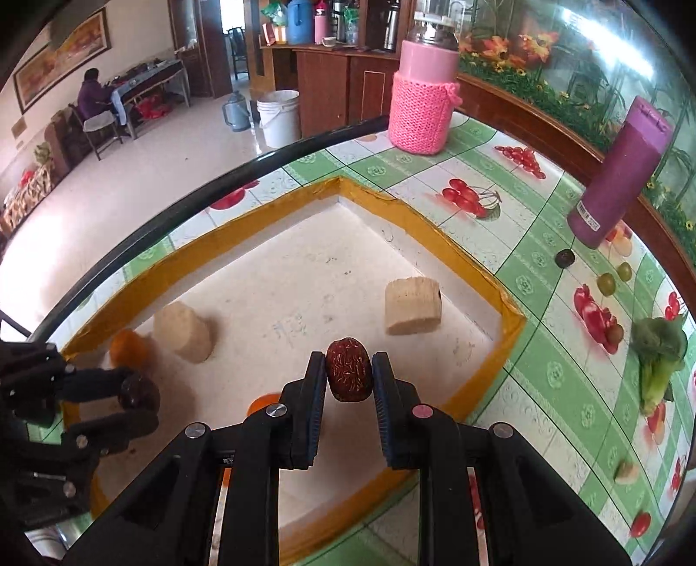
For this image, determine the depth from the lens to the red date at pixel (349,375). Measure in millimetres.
111 mm, roughly.

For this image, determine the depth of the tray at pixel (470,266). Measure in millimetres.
155 mm, roughly.

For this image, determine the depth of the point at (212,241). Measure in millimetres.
176 mm, roughly.

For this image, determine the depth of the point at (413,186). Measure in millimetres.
262 mm, roughly.

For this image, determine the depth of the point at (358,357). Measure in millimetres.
115 mm, roughly.

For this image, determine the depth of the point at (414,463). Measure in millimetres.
64 mm, roughly.

